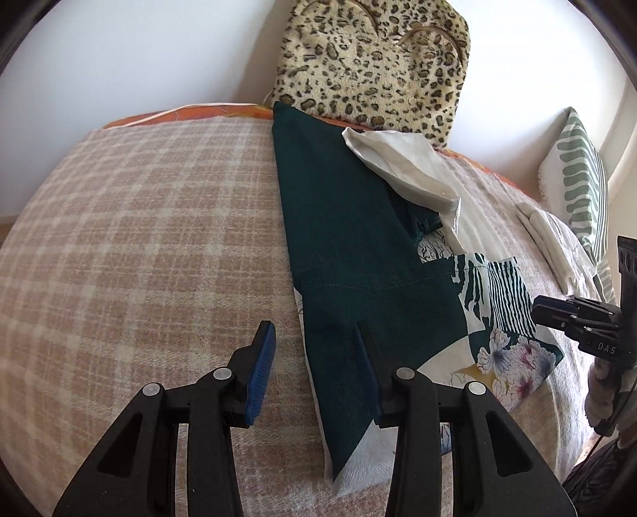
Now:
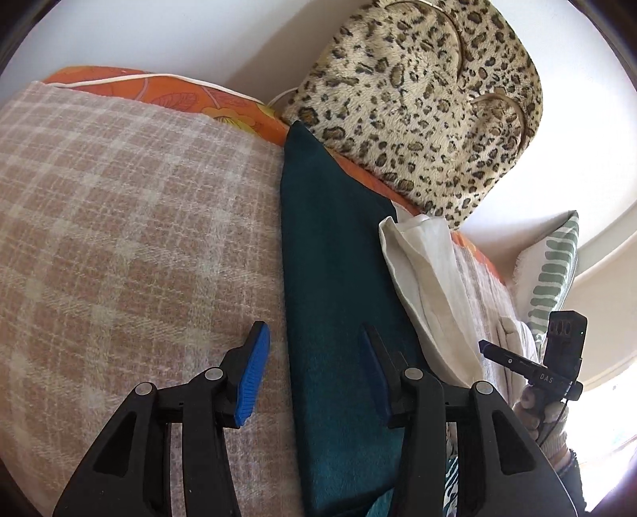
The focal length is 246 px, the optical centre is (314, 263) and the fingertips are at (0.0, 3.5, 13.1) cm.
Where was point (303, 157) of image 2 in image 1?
[282, 116]
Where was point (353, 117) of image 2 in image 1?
[316, 89]
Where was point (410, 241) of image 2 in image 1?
[374, 140]
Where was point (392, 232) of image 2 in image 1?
[356, 137]
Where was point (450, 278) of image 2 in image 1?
[433, 168]
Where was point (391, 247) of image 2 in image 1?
[362, 149]
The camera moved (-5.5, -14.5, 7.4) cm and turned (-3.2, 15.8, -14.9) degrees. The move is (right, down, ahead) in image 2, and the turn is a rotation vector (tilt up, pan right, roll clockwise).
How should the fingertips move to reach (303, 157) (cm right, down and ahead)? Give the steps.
In image 1: (282, 116)
Lens distortion: too large to triangulate
Depth by eye ≈ 19.1 cm
Right of the camera ≈ -0.9 cm
Down from the camera ≈ -8.9 cm
From the fingertips = (right, down, depth) - fingertips = (-0.9, -8.9, 19.1) - (0.0, 3.5, 13.1) = (-0.9, -12.4, 6.0) cm
If I closed now, would that point be between the fingertips? no
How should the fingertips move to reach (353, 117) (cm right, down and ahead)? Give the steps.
In image 1: (316, 89)
Lens distortion: too large to triangulate
Depth by eye ≈ 24.9 cm
Right of the camera ≈ 4.7 cm
Down from the camera ≈ -17.2 cm
From the fingertips = (right, down, depth) - fingertips = (4.7, -17.2, 24.9) - (0.0, 3.5, 13.1) = (4.7, -20.7, 11.8) cm
If I closed now, would that point be between the fingertips? no
